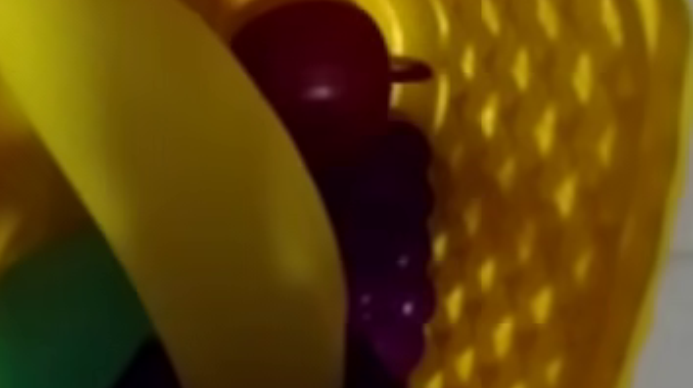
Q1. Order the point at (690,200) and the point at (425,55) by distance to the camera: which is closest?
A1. The closer one is the point at (425,55).

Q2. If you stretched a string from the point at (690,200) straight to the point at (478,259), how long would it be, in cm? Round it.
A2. Looks like 11 centimeters.

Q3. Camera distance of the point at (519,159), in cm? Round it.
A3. I'd estimate 20 centimeters.

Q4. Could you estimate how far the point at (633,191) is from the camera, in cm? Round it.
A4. 16 centimeters.

